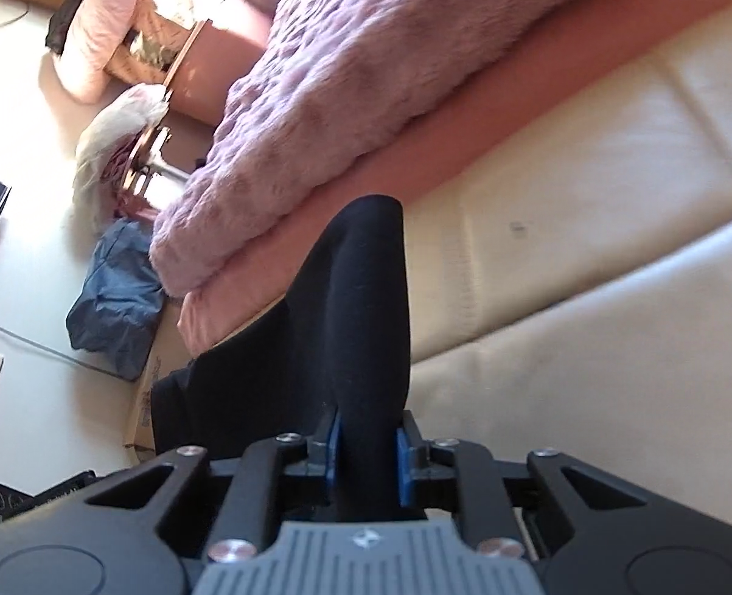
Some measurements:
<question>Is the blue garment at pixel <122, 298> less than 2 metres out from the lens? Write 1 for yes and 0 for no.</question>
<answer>1</answer>
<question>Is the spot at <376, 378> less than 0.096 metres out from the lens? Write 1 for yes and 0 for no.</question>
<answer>0</answer>
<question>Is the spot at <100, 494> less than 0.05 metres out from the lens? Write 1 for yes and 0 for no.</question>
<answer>0</answer>
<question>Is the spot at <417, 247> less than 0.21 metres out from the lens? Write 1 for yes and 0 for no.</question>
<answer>0</answer>
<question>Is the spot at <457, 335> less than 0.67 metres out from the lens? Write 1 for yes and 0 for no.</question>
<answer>1</answer>
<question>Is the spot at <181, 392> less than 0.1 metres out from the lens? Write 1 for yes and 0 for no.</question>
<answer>0</answer>
